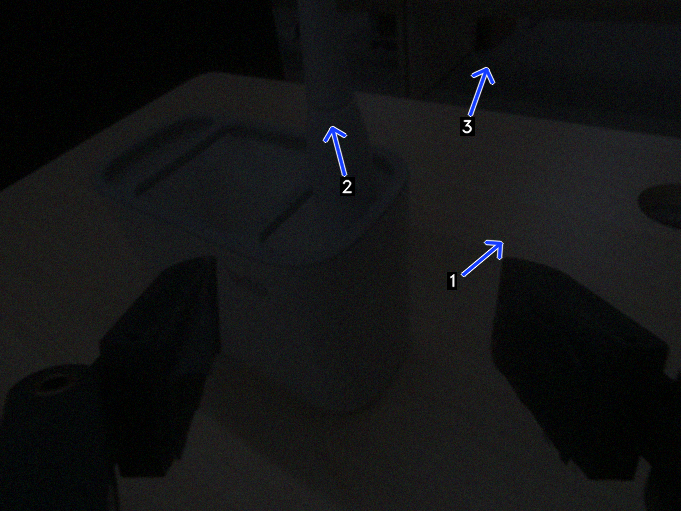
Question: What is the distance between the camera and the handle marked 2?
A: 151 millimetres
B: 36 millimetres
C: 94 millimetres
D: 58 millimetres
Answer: A: 151 millimetres

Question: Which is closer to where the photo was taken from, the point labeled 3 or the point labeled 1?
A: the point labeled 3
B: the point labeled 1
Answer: B: the point labeled 1

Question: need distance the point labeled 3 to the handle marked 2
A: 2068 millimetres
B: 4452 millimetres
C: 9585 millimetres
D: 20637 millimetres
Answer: A: 2068 millimetres

